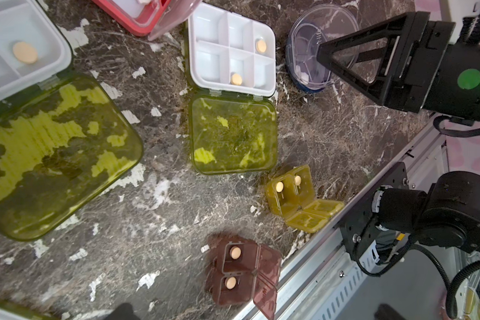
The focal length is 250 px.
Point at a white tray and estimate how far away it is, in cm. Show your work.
Pixel: (223, 35)
Endpoints: (227, 90), (237, 14)
Apparent size = √((237 − 227)² + (90 − 14)²) = 77 px
Physical size ≈ 6.7 cm
Distance = focal length × physical size / apparent size = 250 × 6.7 / 77 = 21.8 cm
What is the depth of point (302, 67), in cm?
28.2
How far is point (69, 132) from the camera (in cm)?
17.3
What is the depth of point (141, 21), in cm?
18.7
